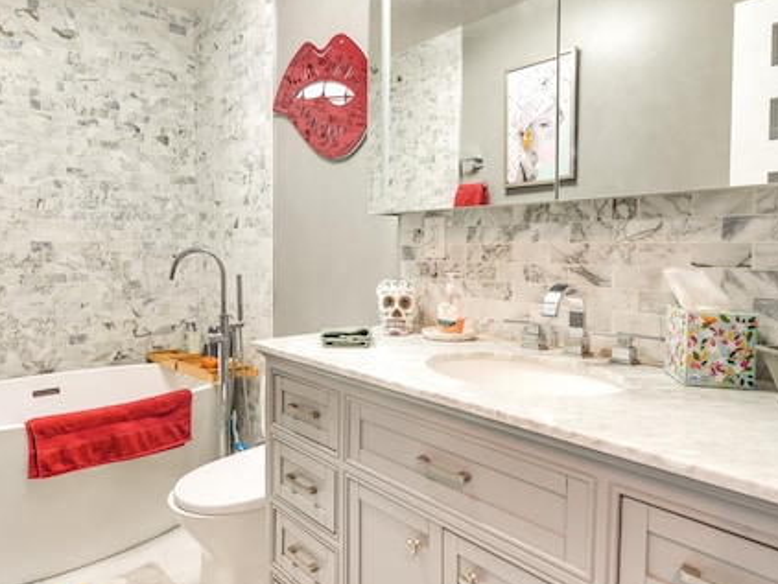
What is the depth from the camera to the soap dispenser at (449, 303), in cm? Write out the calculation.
Edge pixels: (450, 272), (450, 334)
Physical span across the line of sight ≈ 19.1 cm
Span in the image = 334 - 272 = 62 px
Focal length ≈ 520 px
Depth = focal length · physical span / span in the image = 520 · 19.1 / 62 = 160.2 cm
